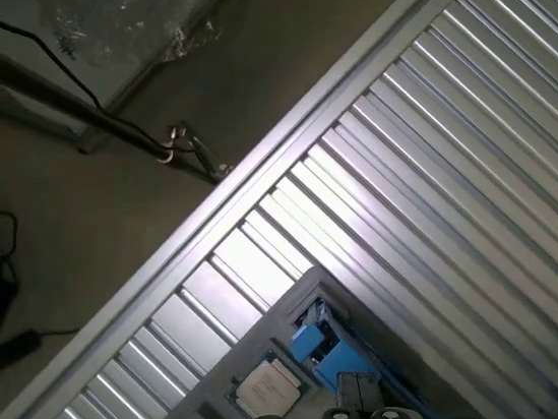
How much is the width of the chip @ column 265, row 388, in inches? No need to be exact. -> ~2 in
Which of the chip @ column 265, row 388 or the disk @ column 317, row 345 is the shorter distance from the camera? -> The disk
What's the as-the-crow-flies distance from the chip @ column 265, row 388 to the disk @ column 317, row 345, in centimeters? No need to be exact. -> ~16 cm
